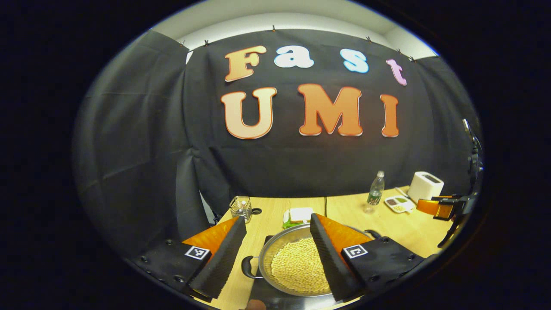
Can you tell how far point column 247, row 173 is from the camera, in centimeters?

Close to 79.3 cm.

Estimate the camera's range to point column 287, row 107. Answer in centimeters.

That's 66.5 cm.

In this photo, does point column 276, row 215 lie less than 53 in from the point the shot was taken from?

Yes.

